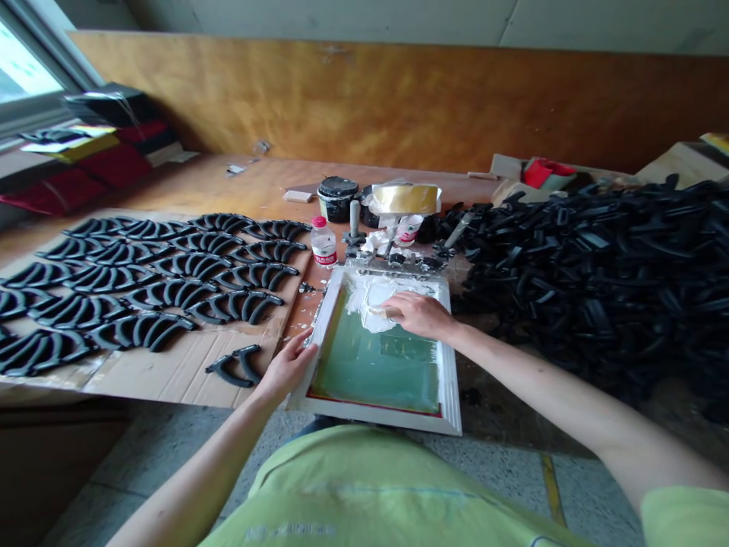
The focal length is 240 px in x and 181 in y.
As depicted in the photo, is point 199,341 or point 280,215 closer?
point 199,341

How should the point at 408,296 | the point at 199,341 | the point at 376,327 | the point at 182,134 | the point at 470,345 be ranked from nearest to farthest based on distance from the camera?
the point at 470,345
the point at 408,296
the point at 376,327
the point at 199,341
the point at 182,134

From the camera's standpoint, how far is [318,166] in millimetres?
1115

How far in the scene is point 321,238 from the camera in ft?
1.86

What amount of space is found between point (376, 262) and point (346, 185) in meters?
0.42

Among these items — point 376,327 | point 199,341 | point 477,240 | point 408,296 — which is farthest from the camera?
point 477,240

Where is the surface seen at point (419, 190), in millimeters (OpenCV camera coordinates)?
(81, -164, 353)

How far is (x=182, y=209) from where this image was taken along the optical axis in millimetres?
858

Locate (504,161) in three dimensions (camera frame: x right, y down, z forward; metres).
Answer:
(0.484, -0.514, 0.839)

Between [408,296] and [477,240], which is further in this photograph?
[477,240]

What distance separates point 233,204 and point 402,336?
882 mm

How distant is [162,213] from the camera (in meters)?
0.83

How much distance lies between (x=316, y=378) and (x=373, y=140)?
3.887 feet

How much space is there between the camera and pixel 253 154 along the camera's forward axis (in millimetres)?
1145

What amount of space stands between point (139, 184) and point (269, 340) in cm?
117.3

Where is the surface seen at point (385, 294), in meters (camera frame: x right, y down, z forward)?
(0.044, 0.061, 0.513)

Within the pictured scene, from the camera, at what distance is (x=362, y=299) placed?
499mm

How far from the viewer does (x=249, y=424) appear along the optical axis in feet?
0.94

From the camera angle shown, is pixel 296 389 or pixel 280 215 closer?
pixel 296 389

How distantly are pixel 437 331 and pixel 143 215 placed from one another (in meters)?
1.07

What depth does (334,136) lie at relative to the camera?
40.04 inches

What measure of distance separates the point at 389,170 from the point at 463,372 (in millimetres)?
1075

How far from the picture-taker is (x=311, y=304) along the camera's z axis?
614 mm
